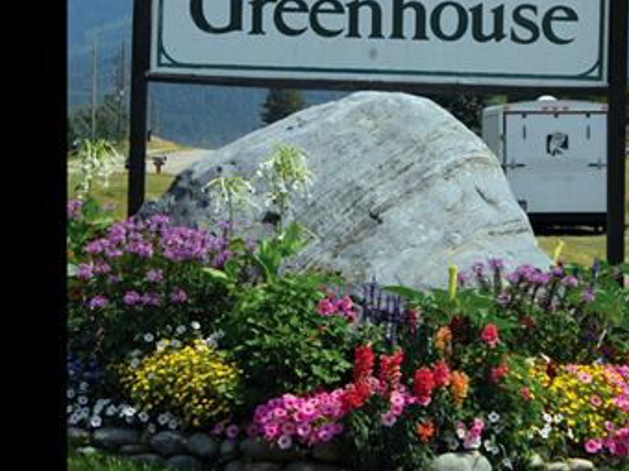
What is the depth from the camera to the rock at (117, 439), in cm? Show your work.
Edges: (88, 439), (146, 439)
True span across the view ≈ 31.5 cm
Span in pixels = 146 - 88 = 58 px
Focal length ≈ 1250 px
Depth = focal length · true span / span in pixels = 1250 · 31.5 / 58 = 678.9 cm
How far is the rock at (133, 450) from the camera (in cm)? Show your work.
Edges: (120, 453), (146, 452)
True span across the view ≈ 14.3 cm
Span in pixels = √((146 - 120)² + (453 - 452)²) = 26 px
Depth = focal length · true span / span in pixels = 1250 · 14.3 / 26 = 687.5 cm
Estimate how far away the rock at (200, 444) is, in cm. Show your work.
Edges: (186, 446), (219, 446)
True span across the view ≈ 17.1 cm
Span in pixels = 219 - 186 = 33 px
Depth = focal length · true span / span in pixels = 1250 · 17.1 / 33 = 647.7 cm
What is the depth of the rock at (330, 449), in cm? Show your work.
Edges: (311, 452), (345, 452)
True span across the view ≈ 16.8 cm
Span in pixels = 345 - 311 = 34 px
Depth = focal length · true span / span in pixels = 1250 · 16.8 / 34 = 617.6 cm
